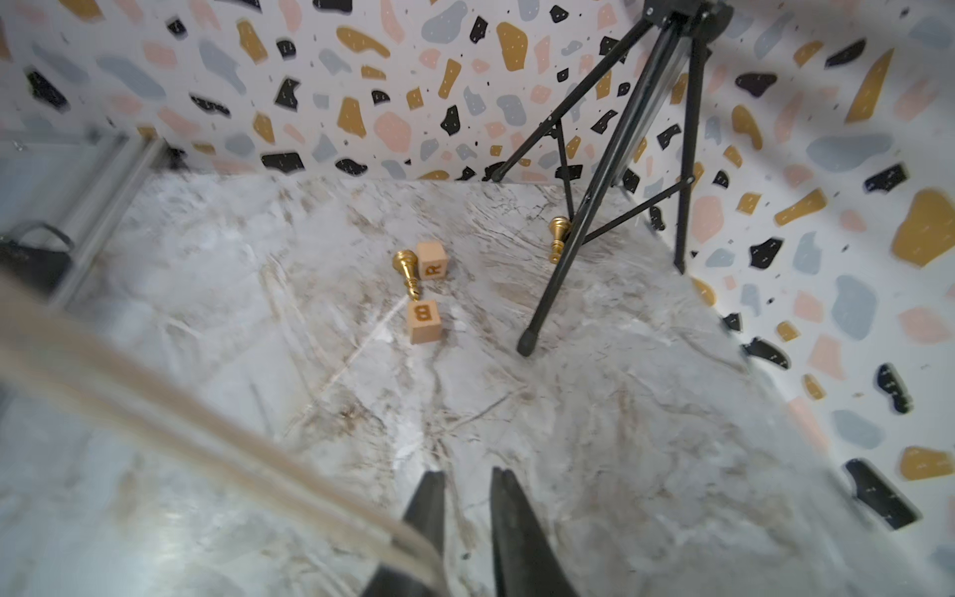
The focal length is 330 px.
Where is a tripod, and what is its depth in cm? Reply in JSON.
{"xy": [691, 21], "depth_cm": 27.9}
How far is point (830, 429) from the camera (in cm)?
35.9
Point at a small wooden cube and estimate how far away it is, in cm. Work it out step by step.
Pixel: (423, 309)
Opposite edges: (420, 301), (427, 341)
Span in pixels = √((427 − 420)² + (341 − 301)²) = 41 px
Actual span ≈ 3.9 cm
Distance from the camera = focal length × actual span / span in pixels = 330 × 3.9 / 41 = 31.4 cm
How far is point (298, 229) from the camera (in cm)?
40.8
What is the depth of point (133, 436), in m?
0.250
